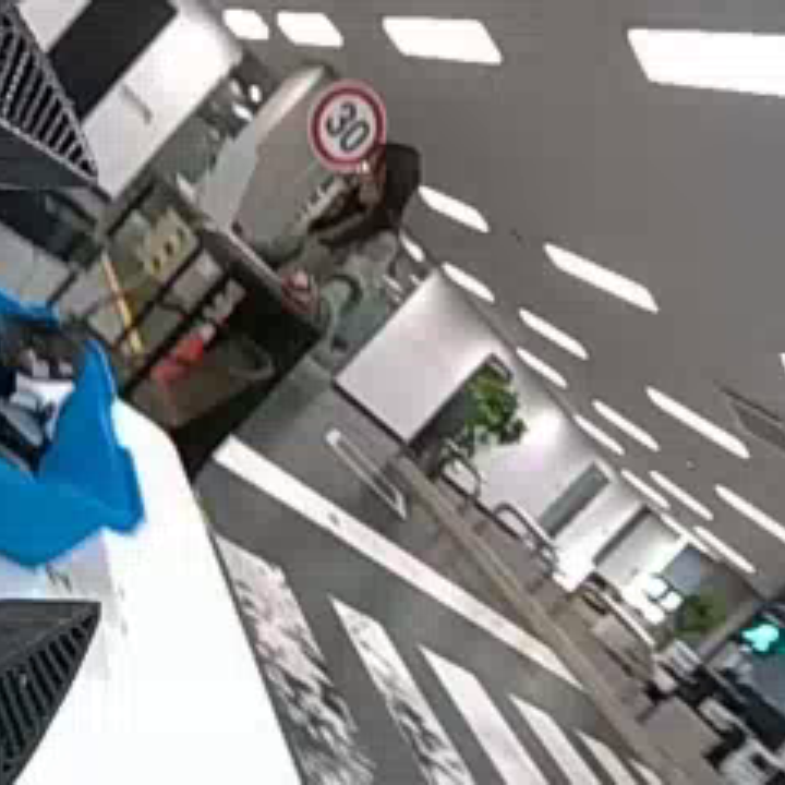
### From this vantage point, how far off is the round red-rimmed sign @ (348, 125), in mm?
3737 mm

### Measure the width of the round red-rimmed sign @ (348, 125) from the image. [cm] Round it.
41 cm

